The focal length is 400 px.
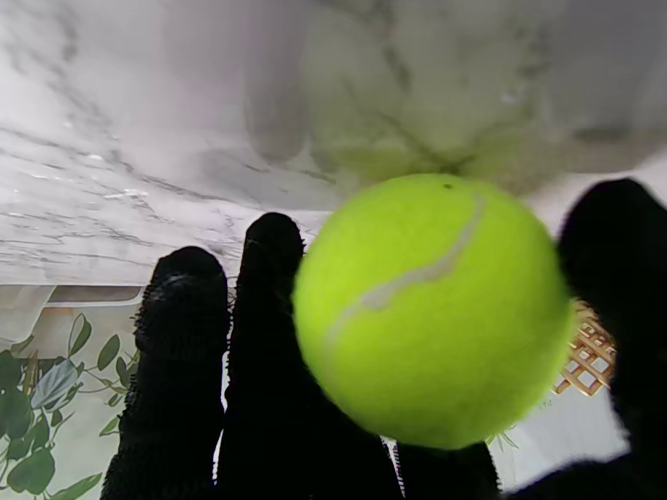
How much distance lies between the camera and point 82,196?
0.396 ft

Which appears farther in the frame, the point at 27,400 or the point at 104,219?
the point at 27,400

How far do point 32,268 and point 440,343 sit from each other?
344 mm

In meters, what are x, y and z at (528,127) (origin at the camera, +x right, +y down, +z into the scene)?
(0.037, -0.023, 0.074)

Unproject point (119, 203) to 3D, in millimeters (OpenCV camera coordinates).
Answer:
(-69, -15, 129)

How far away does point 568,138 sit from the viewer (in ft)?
0.255

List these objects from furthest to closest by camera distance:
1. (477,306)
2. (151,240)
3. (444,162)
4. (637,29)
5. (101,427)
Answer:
(101,427), (151,240), (444,162), (477,306), (637,29)

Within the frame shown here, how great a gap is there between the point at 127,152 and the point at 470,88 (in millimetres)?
72

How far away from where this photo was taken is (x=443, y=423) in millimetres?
74

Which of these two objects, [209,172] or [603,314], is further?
[209,172]

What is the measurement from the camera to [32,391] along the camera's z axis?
0.656m

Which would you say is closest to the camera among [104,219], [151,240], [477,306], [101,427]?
[477,306]

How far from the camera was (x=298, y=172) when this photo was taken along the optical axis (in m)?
0.099

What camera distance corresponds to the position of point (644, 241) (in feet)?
0.203

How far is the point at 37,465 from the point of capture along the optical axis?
2.055 feet

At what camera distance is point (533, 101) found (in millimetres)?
65

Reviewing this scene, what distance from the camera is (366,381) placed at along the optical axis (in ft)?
0.245

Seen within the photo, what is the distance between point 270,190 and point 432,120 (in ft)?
0.176

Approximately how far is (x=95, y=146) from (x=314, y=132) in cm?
4.7

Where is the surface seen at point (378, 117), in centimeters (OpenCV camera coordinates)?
(0.8, -2.4, 7.1)

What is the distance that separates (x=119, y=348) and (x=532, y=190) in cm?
73.0

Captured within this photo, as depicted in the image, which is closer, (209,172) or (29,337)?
(209,172)
